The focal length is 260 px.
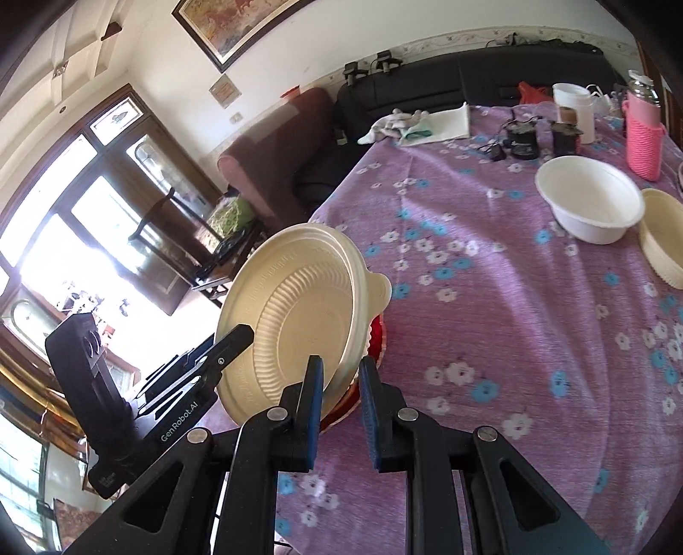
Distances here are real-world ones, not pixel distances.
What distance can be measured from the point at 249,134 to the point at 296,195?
0.465m

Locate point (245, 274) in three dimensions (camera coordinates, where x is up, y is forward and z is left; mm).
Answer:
(17, 211, 77)

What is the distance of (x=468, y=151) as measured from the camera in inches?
15.88

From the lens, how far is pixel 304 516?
7.04 inches

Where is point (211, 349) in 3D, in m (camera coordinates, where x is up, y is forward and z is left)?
(-0.040, 0.176, 0.093)

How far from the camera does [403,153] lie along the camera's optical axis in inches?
19.90

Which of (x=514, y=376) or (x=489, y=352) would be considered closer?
(x=514, y=376)

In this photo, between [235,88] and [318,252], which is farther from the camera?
[235,88]

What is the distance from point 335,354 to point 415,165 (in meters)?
0.437

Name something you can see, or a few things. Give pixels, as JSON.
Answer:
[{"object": "white bowl", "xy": [589, 205]}, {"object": "beige bowl", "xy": [661, 238]}]

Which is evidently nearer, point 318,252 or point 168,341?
point 318,252

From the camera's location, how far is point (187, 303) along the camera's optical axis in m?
2.503

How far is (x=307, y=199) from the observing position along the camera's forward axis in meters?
1.445

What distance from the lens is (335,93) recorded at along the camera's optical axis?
59.27 inches

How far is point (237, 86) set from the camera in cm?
165.0

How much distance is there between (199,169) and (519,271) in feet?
11.652

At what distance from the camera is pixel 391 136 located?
0.561 meters

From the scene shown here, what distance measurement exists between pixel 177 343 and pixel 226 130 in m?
2.194
